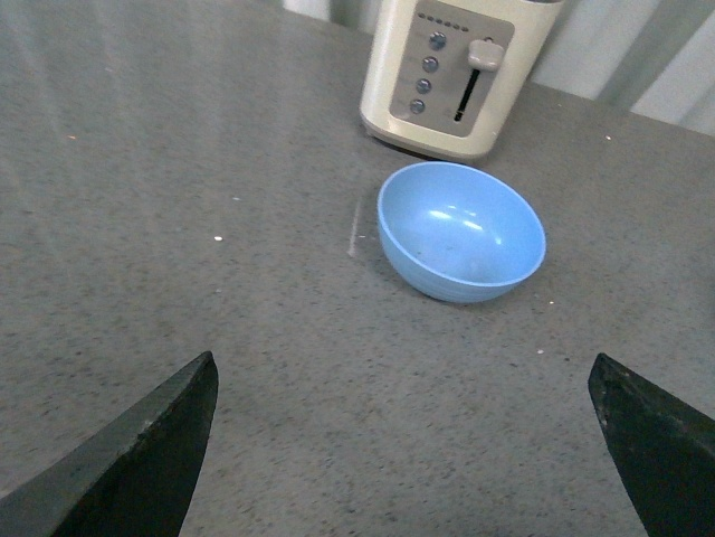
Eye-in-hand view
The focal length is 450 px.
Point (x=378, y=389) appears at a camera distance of 12 inches.
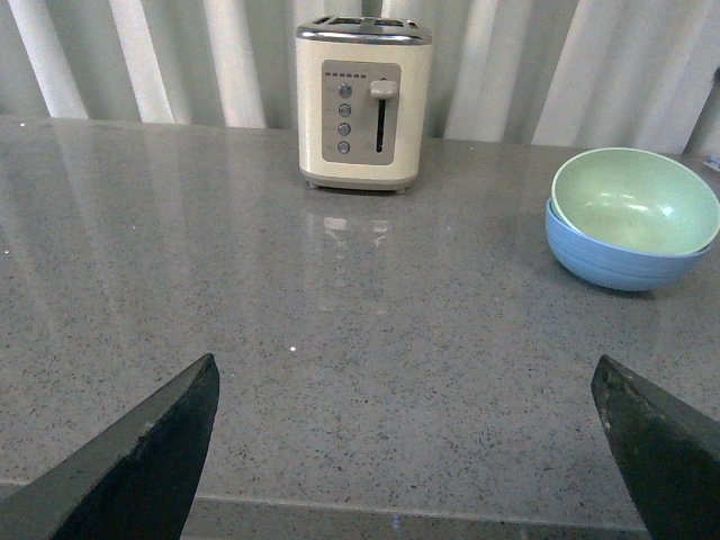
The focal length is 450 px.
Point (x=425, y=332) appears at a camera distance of 14 inches.
